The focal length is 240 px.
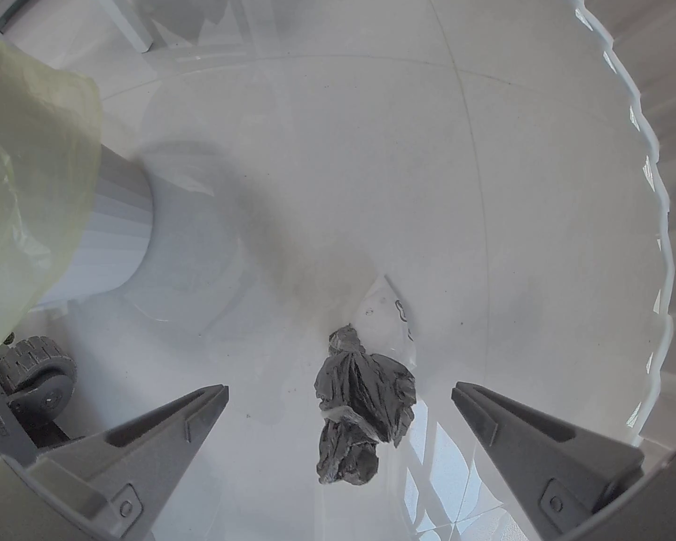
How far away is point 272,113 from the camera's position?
0.262 meters

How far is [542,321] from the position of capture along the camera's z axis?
294 mm

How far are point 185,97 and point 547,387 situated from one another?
0.707m

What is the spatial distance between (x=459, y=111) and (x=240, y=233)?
331 millimetres

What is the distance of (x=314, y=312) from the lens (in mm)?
278

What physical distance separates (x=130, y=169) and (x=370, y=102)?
313mm

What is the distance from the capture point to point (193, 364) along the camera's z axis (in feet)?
0.891

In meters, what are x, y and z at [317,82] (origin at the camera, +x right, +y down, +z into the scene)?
(-0.026, -0.242, 0.263)

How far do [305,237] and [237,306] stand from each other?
11.5 cm

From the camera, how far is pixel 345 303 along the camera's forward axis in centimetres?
28.0

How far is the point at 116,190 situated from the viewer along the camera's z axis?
189mm

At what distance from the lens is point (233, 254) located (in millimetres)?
272

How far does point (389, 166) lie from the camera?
0.274 m

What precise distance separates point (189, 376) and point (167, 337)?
58 millimetres

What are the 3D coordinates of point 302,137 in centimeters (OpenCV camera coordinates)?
(-4.2, -15.9, 26.7)

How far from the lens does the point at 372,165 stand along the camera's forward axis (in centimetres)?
27.3

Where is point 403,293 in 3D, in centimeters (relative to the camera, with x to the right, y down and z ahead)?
(7.7, 2.7, 28.2)

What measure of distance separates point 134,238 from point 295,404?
0.926 ft
